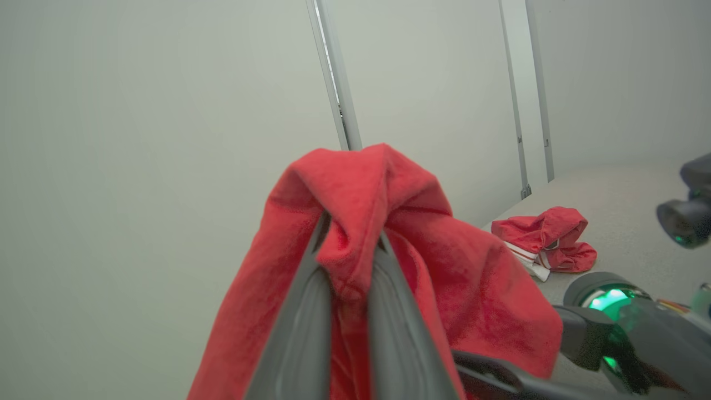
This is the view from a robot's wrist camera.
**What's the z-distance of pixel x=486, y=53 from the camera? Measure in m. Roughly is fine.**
Roughly 1.25 meters

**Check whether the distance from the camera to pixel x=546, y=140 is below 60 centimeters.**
No

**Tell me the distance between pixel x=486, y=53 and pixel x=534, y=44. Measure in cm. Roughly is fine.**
Roughly 22 centimeters

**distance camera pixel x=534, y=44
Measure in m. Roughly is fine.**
Roughly 1.23 meters

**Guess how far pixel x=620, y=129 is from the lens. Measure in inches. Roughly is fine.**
Roughly 42 inches

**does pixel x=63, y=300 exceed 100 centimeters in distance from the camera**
No

